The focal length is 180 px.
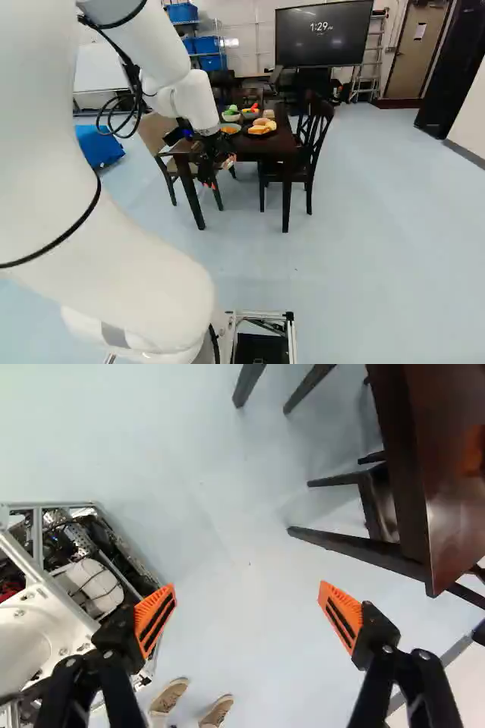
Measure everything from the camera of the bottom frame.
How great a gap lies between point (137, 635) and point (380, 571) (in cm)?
159.8

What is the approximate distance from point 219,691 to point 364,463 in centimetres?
171.7

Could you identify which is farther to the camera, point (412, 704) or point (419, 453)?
point (419, 453)

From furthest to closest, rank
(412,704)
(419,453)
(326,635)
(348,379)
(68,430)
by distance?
(326,635) → (348,379) → (68,430) → (419,453) → (412,704)

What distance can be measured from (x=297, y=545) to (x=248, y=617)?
53.3cm

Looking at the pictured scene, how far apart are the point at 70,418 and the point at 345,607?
113.9cm

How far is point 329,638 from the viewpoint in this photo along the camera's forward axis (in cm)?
136.2

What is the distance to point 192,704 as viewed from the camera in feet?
3.88

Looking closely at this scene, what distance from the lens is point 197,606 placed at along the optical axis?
1.03 metres

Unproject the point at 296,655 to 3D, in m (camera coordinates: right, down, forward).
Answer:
(0.346, 0.741, 1.314)

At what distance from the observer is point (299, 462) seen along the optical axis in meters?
0.98

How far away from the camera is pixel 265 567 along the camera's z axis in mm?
1081

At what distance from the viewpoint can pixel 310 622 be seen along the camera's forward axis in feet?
4.19

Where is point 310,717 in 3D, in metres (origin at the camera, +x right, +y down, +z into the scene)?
(0.529, 1.423, 1.536)

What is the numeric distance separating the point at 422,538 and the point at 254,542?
732 millimetres

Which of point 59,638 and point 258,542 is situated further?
point 258,542

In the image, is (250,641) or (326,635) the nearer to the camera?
(250,641)

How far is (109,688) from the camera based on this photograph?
0.286 feet

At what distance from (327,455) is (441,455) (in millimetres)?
791

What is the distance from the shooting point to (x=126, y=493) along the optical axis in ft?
2.67

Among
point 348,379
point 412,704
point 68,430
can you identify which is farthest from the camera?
point 348,379

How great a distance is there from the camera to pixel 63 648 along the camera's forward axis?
0.39 meters

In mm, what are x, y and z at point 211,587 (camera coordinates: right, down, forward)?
(-211, 193, 1023)
